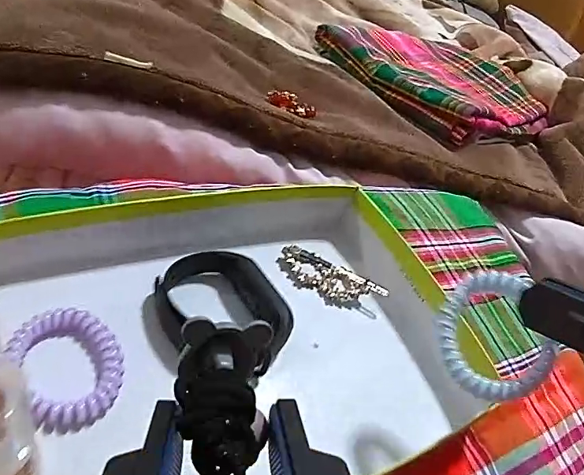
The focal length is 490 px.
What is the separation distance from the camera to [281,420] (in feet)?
0.342

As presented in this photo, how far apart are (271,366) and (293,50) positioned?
1.687 feet

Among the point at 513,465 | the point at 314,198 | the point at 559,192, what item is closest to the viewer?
the point at 513,465

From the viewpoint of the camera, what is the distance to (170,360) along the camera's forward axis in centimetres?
19.9

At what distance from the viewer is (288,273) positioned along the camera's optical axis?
0.855 feet

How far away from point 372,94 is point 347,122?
0.118 meters

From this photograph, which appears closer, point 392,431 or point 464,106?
point 392,431

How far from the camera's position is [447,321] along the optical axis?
17.9cm

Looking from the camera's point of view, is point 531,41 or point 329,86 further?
point 531,41

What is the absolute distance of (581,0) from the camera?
1622 millimetres

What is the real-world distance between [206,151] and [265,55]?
220 millimetres

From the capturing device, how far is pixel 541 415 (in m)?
0.249

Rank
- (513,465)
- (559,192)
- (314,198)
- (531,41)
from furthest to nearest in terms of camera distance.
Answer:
(531,41)
(559,192)
(314,198)
(513,465)

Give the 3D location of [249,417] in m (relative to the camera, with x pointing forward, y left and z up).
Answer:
(0.107, 0.009, -0.041)

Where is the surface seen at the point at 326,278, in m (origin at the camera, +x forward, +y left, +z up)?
(0.263, -0.019, -0.022)

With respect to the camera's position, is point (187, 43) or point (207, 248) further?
point (187, 43)

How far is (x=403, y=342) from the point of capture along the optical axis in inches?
9.94

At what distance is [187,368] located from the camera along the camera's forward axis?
11.5 centimetres

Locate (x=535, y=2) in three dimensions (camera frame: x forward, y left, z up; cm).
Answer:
(193.3, -120.0, 114.1)

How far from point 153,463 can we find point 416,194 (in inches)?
12.81

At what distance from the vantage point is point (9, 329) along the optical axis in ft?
0.596

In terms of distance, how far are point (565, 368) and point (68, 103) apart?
1.338 ft

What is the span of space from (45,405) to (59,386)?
0.014m
